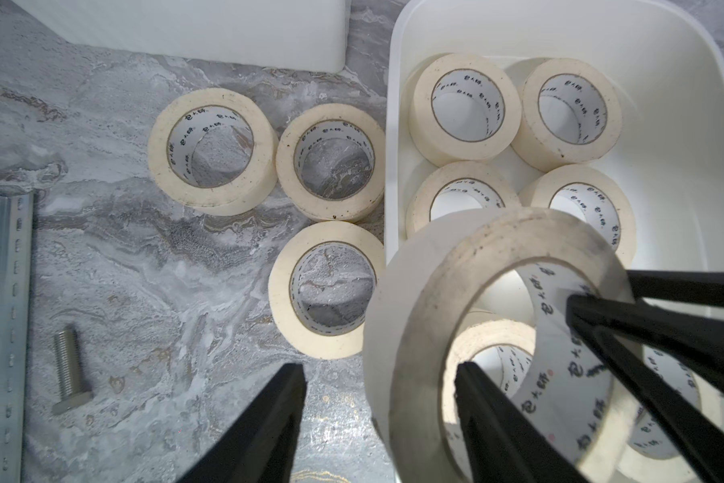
Estimate the distance between the fingertips and the bolt.
Answer:
12.2 inches
Ignoring left-right and up-down, how far ahead of the fingers along the tool axis is the shallow off-white plastic storage box @ (679, 163)?
Answer:
8.8 inches
to point at the shallow off-white plastic storage box @ (679, 163) how must the gripper move in left right and up down
Answer:
12.6 inches to the right / 0.5 inches up
What's the along-axis gap between the gripper tips and the tape roll @ (205, 109)?
Answer:
9.0 inches
What is the up/down distance the TCP must travel in the tool frame to align with the tape roll @ (205, 109)?
Answer:
2.5 inches up
